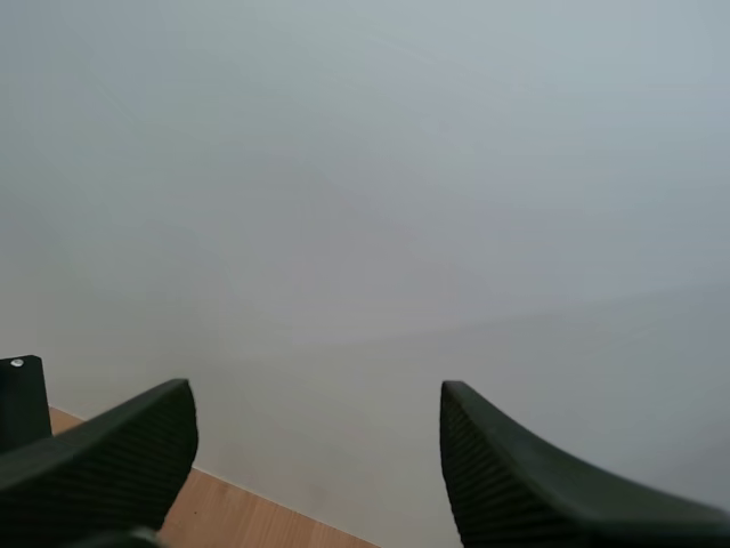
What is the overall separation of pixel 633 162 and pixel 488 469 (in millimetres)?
311

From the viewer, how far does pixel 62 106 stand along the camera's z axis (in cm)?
38.9

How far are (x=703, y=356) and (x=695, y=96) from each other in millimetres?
218

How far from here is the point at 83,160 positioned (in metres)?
0.410

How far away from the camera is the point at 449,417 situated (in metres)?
0.106

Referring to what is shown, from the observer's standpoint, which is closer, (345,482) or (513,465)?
(513,465)

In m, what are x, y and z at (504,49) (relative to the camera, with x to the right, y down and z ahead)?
(0.093, -0.156, 0.299)

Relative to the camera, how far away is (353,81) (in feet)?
1.077

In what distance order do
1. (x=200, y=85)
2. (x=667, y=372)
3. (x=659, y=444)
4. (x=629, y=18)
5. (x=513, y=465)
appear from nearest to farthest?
(x=513, y=465) < (x=629, y=18) < (x=200, y=85) < (x=667, y=372) < (x=659, y=444)

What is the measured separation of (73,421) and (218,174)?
44.1cm

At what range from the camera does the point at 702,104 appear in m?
0.289

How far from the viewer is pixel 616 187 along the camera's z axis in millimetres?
324

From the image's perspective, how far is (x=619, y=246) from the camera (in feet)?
1.128

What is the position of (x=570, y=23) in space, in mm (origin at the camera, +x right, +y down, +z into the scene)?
(132, -166, 285)

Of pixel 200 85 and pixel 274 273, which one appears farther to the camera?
pixel 274 273

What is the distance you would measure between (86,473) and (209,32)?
0.350 meters

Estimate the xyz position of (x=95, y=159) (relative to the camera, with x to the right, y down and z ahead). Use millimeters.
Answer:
(-253, -111, 407)

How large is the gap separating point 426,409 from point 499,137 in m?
0.283

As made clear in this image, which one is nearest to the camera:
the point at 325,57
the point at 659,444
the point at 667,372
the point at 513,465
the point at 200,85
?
the point at 513,465

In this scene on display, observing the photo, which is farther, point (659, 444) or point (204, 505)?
point (204, 505)

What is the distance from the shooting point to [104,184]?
0.418 metres

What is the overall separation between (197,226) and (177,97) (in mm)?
114

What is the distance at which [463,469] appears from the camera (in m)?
0.093
